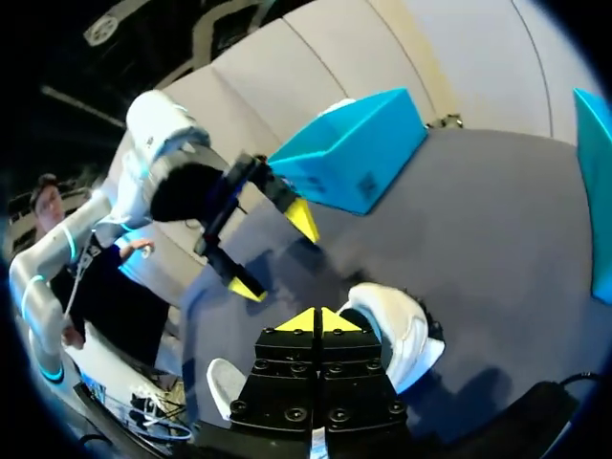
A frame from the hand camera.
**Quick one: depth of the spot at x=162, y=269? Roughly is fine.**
1.46 m

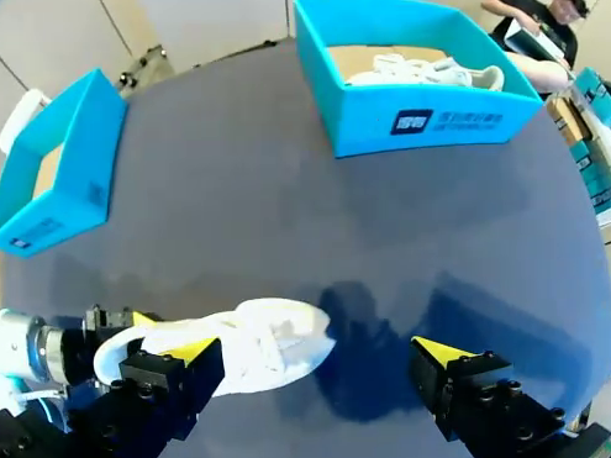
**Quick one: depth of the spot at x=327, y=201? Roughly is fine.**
0.36 m

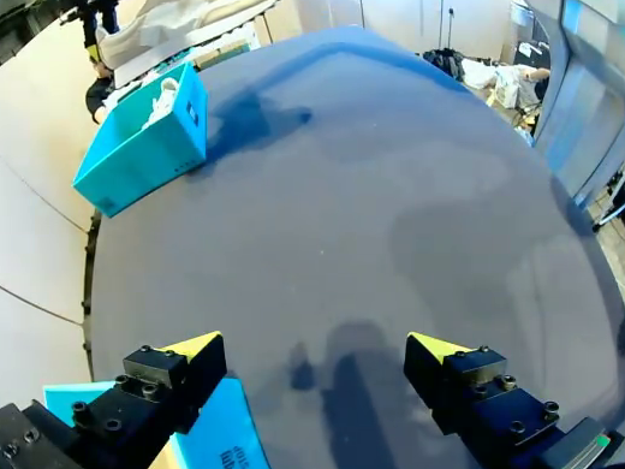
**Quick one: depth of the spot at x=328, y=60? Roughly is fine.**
0.63 m

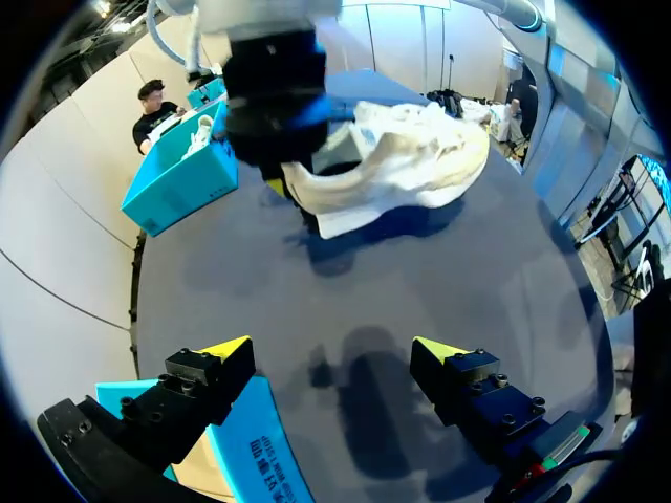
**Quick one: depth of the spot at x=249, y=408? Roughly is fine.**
0.20 m

